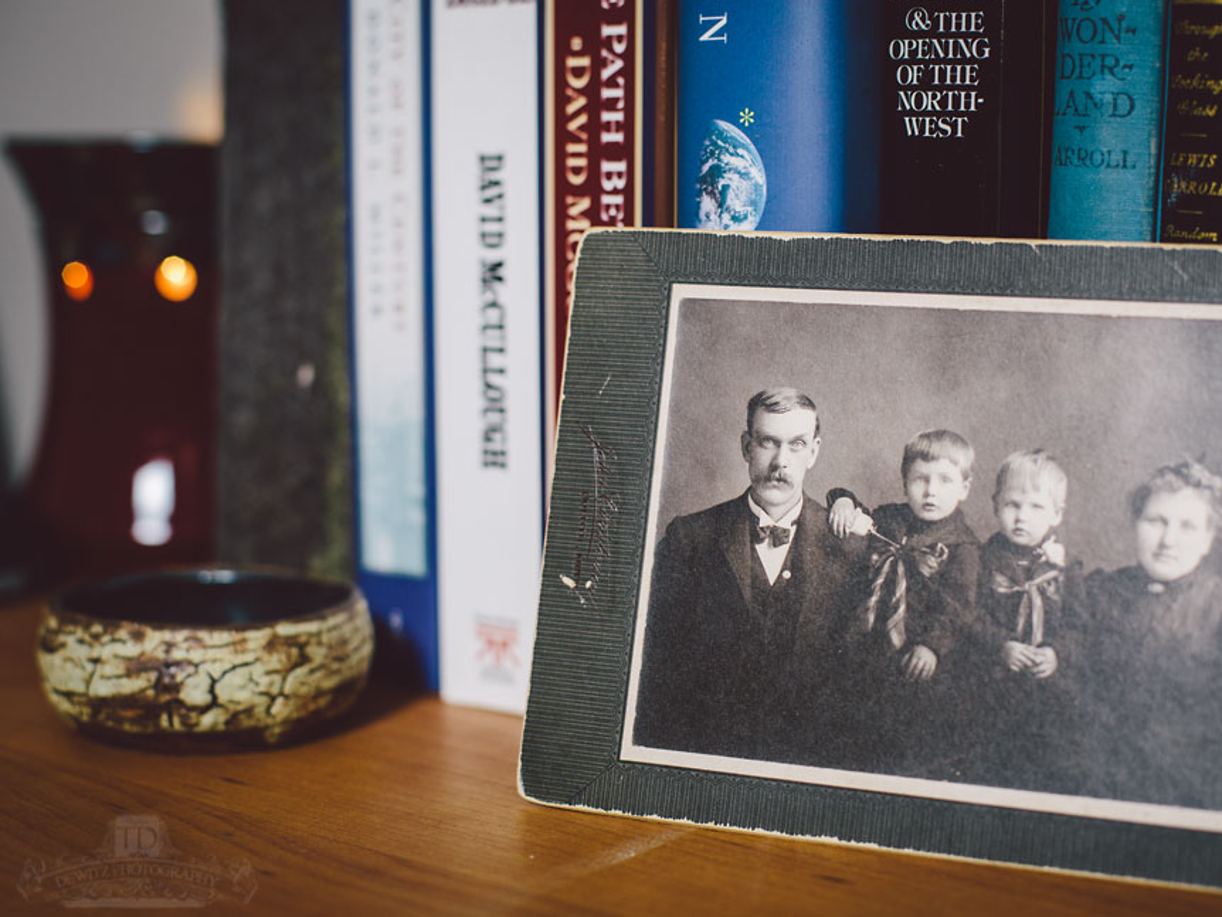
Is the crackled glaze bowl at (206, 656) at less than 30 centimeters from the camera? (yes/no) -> No.
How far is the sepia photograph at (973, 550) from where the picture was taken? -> ~47.5 centimeters.
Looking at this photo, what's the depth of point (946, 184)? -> ~49.4 centimeters.
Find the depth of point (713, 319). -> ~50.0 centimeters.
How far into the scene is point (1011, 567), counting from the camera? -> ~47.1 centimeters.
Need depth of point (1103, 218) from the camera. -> ~49.8 centimeters.
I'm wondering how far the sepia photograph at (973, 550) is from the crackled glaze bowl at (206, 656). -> ~21.7 centimeters.
